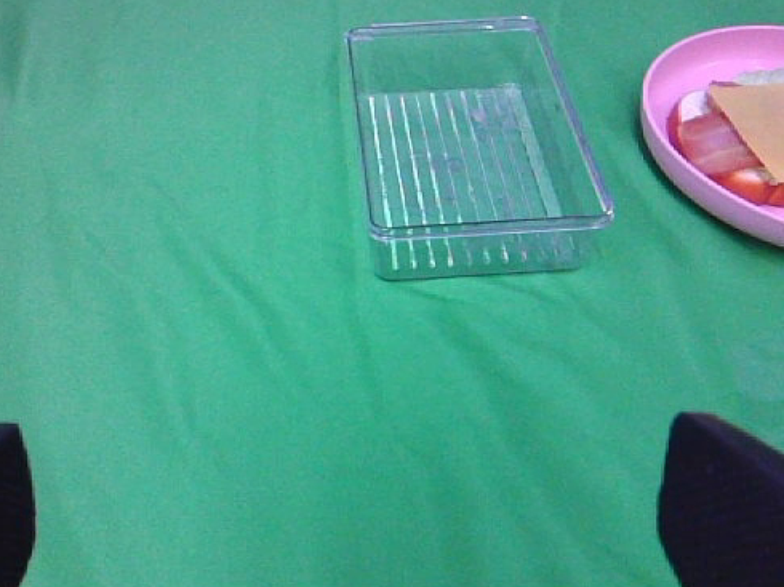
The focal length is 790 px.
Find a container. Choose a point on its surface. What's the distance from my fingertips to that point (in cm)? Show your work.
Where the fingertips would meet: pixel (345, 473), depth ≈ 12.1 cm
Container: pixel (482, 176), depth ≈ 51.1 cm
Forward = object depth - fingertip depth = 51.1 - 12.1 = 39.0 cm
Right of the fingertips ≈ 8.9 cm
Down from the fingertips ≈ -8.9 cm
Distance = sqrt(forward^2 + right^2 + down^2) = sqrt(39.0^2 + 8.9^2 + (-8.9)^2) = 41.0 cm
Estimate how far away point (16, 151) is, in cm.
53.0
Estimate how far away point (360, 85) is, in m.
0.565
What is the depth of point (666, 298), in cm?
45.0
